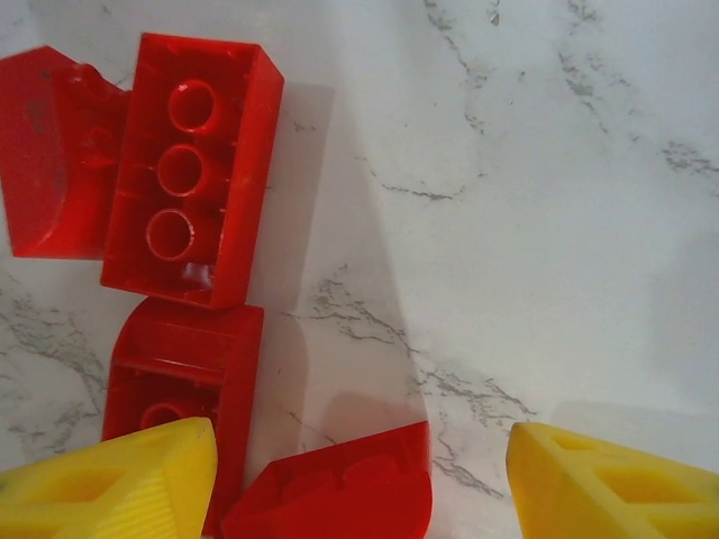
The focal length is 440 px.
Q: Please tell me the depth of the spot at pixel (x=297, y=71) as seen from the camera. Report lengths in millimetres.
A: 125 millimeters.
Q: If I'm looking through this camera, how far away is the spot at pixel (x=19, y=255) in millimetres?
A: 105 millimeters.
Q: Report the point-to-point distance between the spot at pixel (x=297, y=71) and the spot at pixel (x=603, y=154). Report lengths in millimetres.
A: 86 millimeters.
Q: What distance separates the spot at pixel (x=600, y=390) from the camera in millimetres?
A: 112 millimeters.
Q: Do you think the spot at pixel (x=92, y=80) or the spot at pixel (x=58, y=316) is closer to the camera?
A: The spot at pixel (x=92, y=80).
Q: Say the depth of the spot at pixel (x=546, y=229). Report lengths in millimetres.
A: 114 millimeters.
